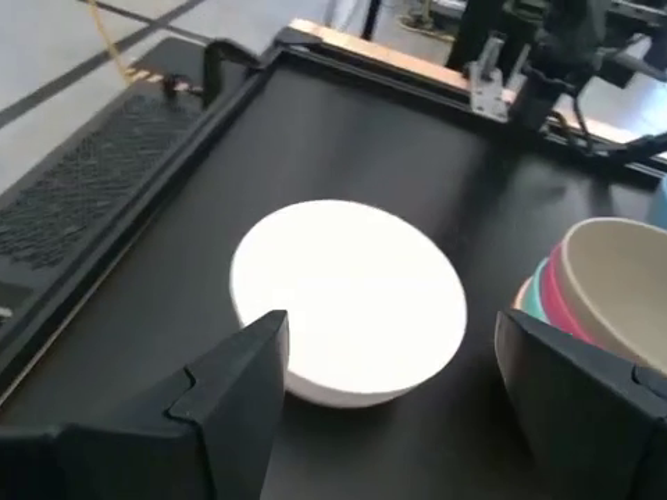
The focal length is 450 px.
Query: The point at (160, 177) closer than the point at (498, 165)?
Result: yes
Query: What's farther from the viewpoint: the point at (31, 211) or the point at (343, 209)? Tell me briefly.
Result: the point at (31, 211)
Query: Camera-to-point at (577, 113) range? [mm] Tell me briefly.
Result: Roughly 620 mm from the viewpoint.
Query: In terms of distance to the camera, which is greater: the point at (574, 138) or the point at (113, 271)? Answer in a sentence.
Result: The point at (574, 138) is the more distant one.
